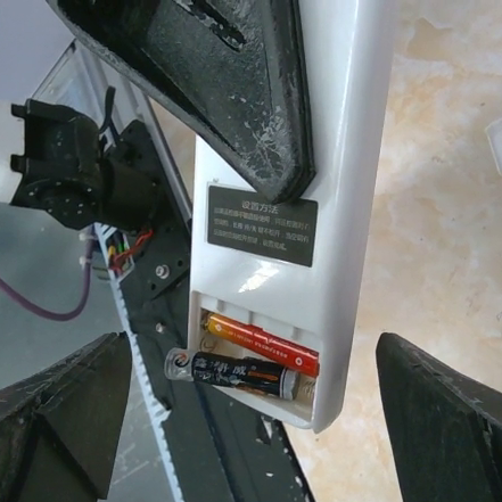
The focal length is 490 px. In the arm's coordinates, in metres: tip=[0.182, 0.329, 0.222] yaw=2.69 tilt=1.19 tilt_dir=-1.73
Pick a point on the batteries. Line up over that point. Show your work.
Batteries: at (238, 372)
Spot straight below the gripper: (250, 344)
Gap right in the picture ≈ -0.004 m
Gap up in the picture ≈ -0.008 m
Picture right, in the arm's axes = (cos(yaw), sin(yaw)) = (cos(2.69), sin(2.69)) = (-0.900, 0.436)
Picture up, in the arm's axes = (-sin(yaw), cos(yaw)) = (-0.436, -0.900)
Move = gap right · picture right + gap up · picture up = -0.004 · (-0.900, 0.436) + (-0.008) · (-0.436, -0.900) = (0.007, 0.005) m
New position = tip + move = (0.182, 0.329) + (0.007, 0.005) = (0.189, 0.334) m
Distance to move = √(0.007² + 0.005²) = 0.009 m
Lined up to begin with (within 0.02 m)? 0.009 < 0.02, so yes
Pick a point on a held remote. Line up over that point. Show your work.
Held remote: at (350, 171)
Spot straight below the gripper: (250, 344)
Gap right in the picture ≈ 0.045 m
Gap up in the picture ≈ 0.036 m
Picture right, in the arm's axes = (cos(yaw), sin(yaw)) = (cos(2.69), sin(2.69)) = (-0.900, 0.436)
Picture up, in the arm's axes = (-sin(yaw), cos(yaw)) = (-0.436, -0.900)
Move = gap right · picture right + gap up · picture up = 0.045 · (-0.900, 0.436) + 0.036 · (-0.436, -0.900) = (-0.056, -0.013) m
New position = tip + move = (0.182, 0.329) + (-0.056, -0.013) = (0.126, 0.316) m
Distance to move = √((-0.056)² + (-0.013)²) = 0.057 m
Lined up to begin with (within 0.02 m)? 0.057 ≥ 0.02, so no
